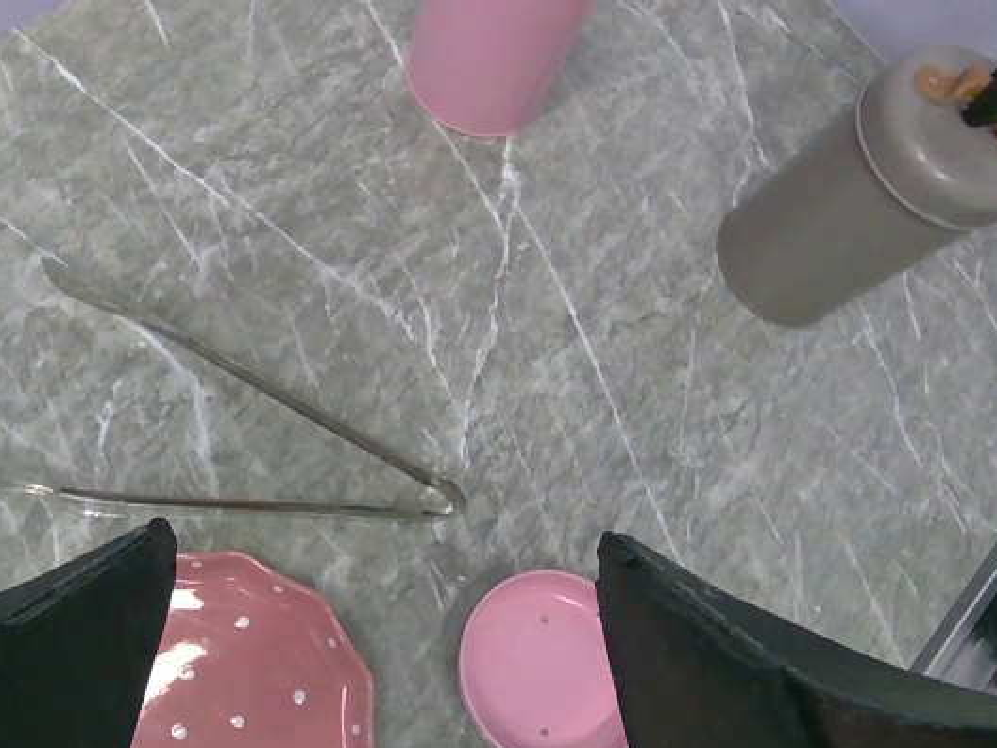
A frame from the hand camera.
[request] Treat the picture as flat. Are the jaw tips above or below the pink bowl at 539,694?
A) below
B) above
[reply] B
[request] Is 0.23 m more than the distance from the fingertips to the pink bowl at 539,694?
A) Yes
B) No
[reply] B
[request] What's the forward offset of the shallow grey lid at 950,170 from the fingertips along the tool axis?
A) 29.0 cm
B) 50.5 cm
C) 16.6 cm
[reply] A
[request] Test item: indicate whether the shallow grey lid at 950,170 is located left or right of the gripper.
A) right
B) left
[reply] A
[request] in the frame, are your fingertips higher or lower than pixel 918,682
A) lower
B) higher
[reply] B
